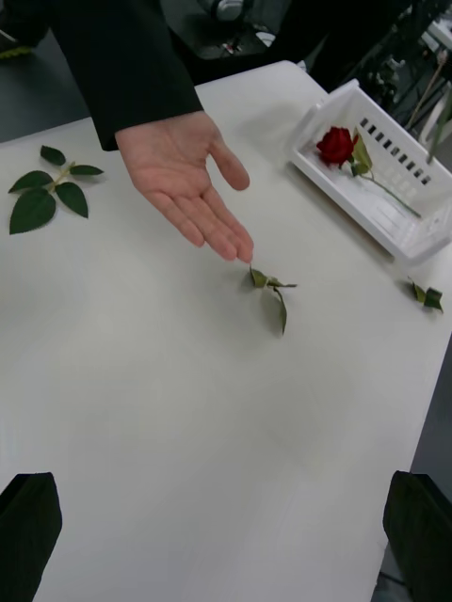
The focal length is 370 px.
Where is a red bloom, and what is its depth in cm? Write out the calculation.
Pixel: (336, 145)
Edge pixels: (325, 136), (350, 156)
Apparent size = √((350 − 325)² + (156 − 136)²) = 32 px
Physical size ≈ 6.9 cm
Distance = focal length × physical size / apparent size = 370 × 6.9 / 32 = 79.8 cm
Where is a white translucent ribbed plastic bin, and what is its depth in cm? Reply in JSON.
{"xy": [395, 160], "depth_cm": 87.0}
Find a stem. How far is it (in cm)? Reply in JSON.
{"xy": [372, 179], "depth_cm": 86.7}
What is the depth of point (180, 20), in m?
2.04
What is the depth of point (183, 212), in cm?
34.0
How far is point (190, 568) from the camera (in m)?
0.36
